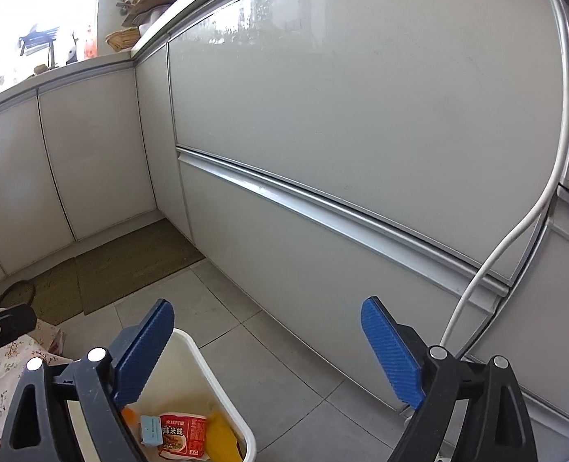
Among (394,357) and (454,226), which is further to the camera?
(454,226)

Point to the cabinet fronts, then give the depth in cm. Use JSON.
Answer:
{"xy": [355, 127], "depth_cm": 24.1}

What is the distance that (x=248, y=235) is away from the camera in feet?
1.579

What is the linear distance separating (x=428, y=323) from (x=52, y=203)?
113.6 cm

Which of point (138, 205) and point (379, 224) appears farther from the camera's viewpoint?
point (138, 205)

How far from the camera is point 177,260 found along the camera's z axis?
83.9cm

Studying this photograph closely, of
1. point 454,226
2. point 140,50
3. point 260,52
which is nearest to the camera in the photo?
point 454,226

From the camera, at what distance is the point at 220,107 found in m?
0.398

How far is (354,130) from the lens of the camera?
0.243 meters

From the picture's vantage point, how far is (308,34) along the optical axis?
22.3 cm

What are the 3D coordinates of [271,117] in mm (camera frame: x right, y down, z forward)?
(-16, -155, 322)

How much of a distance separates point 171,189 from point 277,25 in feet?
2.116

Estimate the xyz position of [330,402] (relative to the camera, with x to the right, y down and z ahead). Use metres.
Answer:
(0.104, 0.363, 0.438)

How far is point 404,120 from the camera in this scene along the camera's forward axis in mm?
199

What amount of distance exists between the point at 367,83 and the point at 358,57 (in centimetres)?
2.9

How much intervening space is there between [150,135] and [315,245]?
74.3cm

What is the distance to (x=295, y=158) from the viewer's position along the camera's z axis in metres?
0.320

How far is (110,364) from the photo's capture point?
5.8 cm
